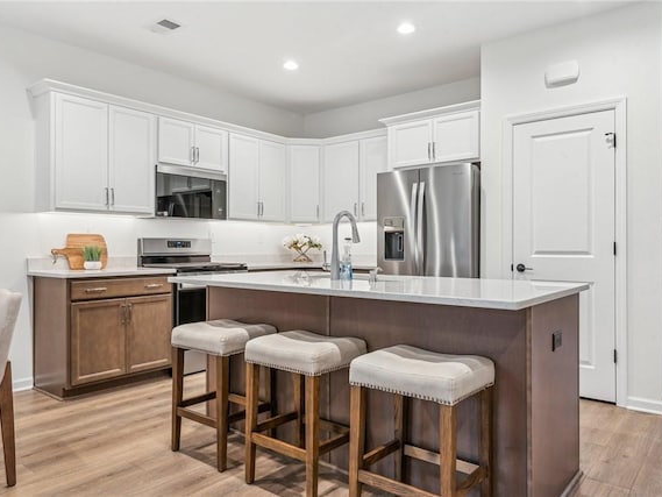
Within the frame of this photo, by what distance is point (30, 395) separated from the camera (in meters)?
3.69

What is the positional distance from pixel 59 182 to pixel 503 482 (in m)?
3.52

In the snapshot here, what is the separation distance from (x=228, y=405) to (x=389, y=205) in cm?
237

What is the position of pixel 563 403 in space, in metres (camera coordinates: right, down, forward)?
(1.00, 0.66, 2.13)

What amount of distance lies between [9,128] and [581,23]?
13.9 ft

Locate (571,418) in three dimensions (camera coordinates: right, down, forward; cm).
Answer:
(108, 76, 223)

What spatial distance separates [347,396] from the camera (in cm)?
238

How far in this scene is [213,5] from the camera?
341cm

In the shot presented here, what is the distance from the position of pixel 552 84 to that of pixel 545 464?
2778 mm

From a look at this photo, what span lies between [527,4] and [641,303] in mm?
2139

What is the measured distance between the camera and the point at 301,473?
2.37 meters

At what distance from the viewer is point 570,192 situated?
3.56 m

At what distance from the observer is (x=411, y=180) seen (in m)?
4.22

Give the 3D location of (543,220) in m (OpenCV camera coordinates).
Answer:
(1.57, -0.21, 3.68)

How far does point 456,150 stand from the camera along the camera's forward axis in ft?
14.3

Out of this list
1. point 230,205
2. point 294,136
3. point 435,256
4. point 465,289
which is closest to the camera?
point 465,289

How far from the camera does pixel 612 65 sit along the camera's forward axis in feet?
11.1

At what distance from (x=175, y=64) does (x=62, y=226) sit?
173 cm

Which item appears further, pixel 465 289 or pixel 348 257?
pixel 348 257

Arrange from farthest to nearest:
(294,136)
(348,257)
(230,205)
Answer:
(294,136), (230,205), (348,257)

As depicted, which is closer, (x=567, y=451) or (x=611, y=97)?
(x=567, y=451)

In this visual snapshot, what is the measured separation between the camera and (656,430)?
291cm

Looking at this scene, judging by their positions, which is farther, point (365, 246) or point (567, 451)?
point (365, 246)
